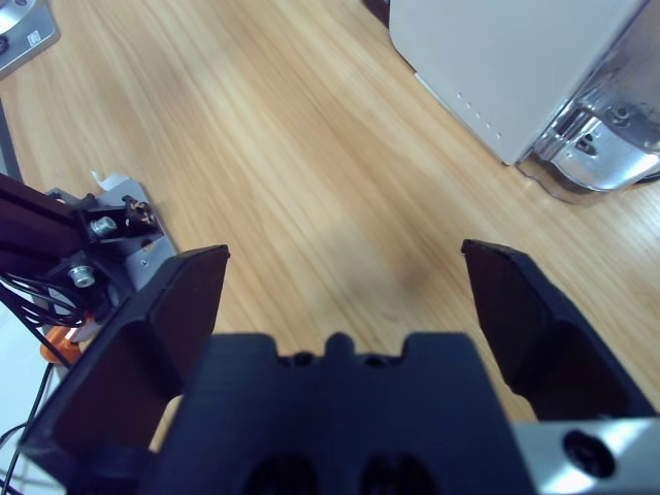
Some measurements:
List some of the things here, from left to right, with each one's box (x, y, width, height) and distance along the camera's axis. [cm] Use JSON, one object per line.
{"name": "silver metal device", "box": [98, 178, 79, 113], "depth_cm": 25.5}
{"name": "white metal machine", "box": [389, 0, 271, 200], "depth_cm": 17.5}
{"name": "silver metal device", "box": [514, 418, 146, 77], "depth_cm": 4.4}
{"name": "silver metal device", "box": [519, 1, 141, 200], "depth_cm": 18.6}

